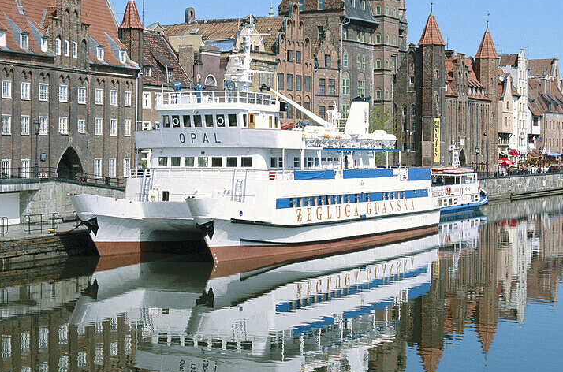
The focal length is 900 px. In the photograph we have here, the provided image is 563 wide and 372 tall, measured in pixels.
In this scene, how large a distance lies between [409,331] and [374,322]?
1.66m

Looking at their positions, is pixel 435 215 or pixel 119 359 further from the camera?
pixel 435 215

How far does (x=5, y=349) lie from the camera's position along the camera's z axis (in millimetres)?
29142

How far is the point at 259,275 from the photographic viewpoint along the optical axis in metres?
42.7

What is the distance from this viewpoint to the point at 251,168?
45.3 metres

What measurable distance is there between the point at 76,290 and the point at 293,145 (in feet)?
46.2

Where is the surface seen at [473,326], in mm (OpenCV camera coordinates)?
(7231, 5298, 34056)

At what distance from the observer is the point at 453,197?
75991 mm

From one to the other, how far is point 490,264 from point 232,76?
685 inches

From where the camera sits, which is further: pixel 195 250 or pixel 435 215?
pixel 435 215

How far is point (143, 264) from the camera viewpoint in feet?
150

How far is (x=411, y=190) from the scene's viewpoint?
58457 millimetres

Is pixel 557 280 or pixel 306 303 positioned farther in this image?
pixel 557 280

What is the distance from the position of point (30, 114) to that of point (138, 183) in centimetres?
1277

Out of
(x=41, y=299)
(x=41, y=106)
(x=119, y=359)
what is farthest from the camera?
(x=41, y=106)

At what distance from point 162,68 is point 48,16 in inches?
572

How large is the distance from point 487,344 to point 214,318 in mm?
10201

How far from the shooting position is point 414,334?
107ft

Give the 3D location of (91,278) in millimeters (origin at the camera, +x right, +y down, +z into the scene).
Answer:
(-8762, 4261, 41234)

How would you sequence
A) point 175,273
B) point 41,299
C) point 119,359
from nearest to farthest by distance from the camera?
point 119,359, point 41,299, point 175,273

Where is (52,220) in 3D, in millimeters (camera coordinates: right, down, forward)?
(-12455, 1865, 48613)

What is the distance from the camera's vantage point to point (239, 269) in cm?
4397

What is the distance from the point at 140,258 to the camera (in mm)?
46654
